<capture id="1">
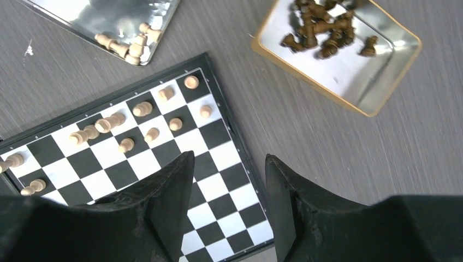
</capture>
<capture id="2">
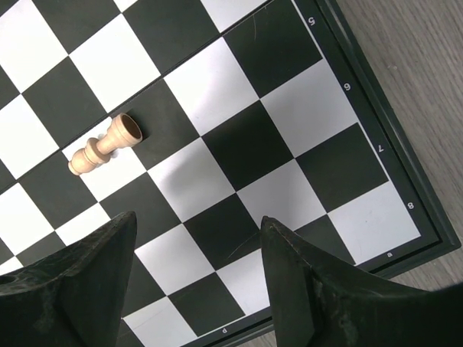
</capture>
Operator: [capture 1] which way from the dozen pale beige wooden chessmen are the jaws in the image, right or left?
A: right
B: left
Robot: A
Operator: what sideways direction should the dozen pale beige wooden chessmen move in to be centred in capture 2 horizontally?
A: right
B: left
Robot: A
